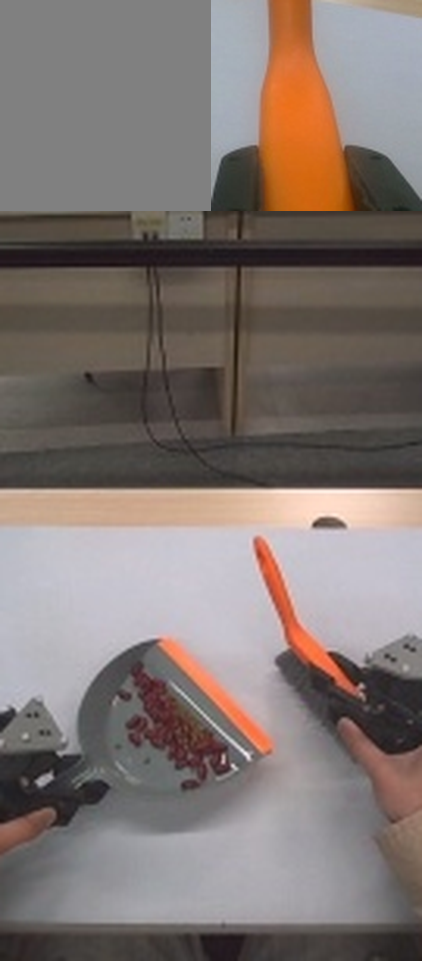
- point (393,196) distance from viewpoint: 8.3 centimetres
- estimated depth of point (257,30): 35.7 centimetres
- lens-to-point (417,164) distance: 23.1 centimetres
